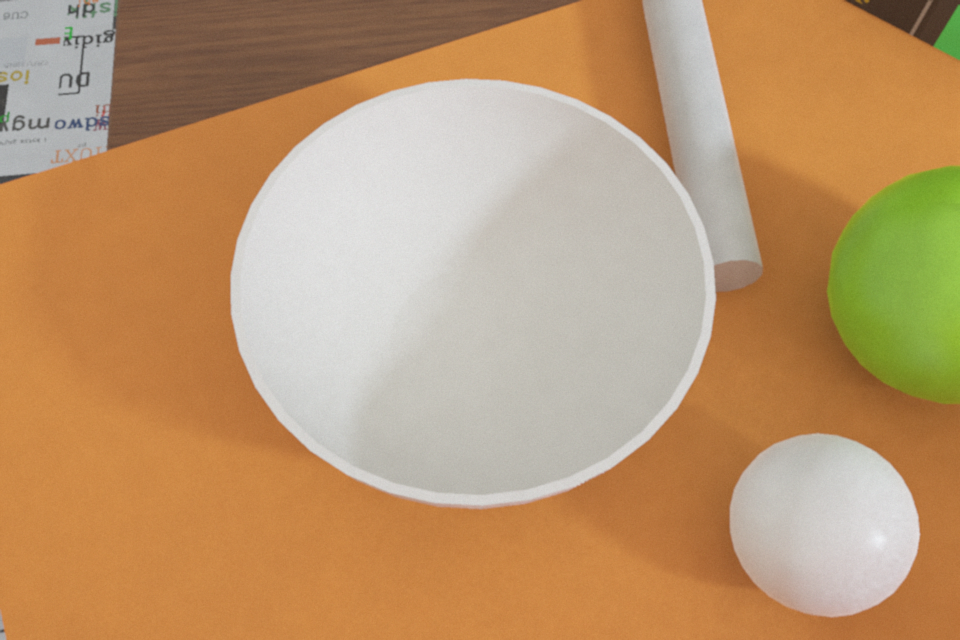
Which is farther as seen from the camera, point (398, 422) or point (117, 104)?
point (117, 104)

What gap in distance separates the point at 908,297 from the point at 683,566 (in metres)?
0.115

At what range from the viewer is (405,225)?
0.375 m

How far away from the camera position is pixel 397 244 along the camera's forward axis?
0.375m

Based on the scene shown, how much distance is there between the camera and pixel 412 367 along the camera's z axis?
0.360 metres

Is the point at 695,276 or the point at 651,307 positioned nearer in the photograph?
the point at 695,276

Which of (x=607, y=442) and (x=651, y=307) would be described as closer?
(x=607, y=442)

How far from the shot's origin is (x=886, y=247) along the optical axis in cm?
31.6

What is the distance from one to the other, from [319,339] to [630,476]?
0.121 metres

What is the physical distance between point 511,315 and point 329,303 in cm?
6.8

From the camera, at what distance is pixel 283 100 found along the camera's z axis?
0.419 meters

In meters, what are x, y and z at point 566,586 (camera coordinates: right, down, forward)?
(0.029, 0.090, 0.329)

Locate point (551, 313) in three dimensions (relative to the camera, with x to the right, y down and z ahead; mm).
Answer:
(27, -2, 370)

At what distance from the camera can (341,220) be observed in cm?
36.1

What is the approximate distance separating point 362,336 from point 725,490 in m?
0.143

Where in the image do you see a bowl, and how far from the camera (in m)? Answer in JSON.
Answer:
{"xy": [472, 293], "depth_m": 0.374}

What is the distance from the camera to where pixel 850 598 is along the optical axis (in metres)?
0.288

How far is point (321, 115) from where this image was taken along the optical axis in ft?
1.365
